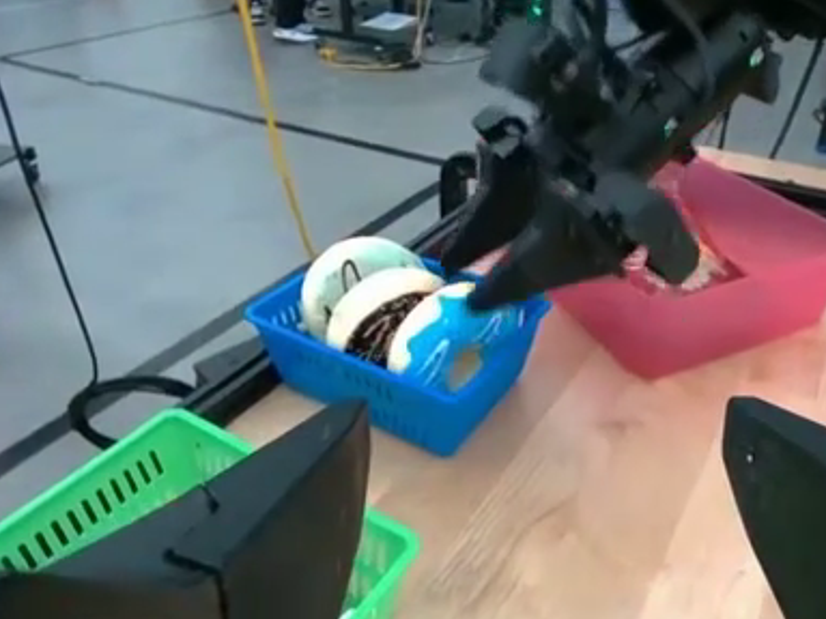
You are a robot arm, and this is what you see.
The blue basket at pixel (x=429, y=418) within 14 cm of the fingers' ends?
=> no
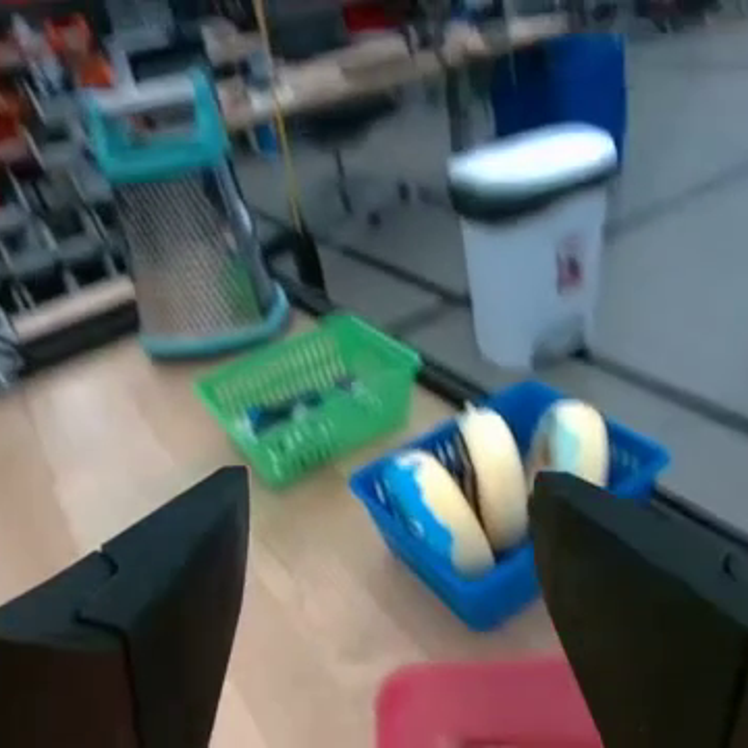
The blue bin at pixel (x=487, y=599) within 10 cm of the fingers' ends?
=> no
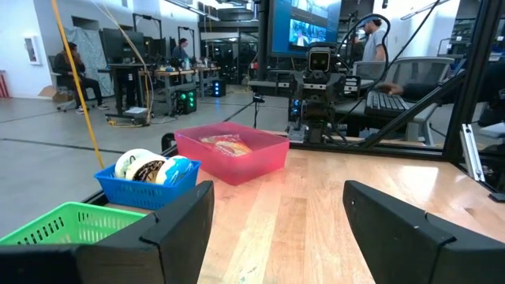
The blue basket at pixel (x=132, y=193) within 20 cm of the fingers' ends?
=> no
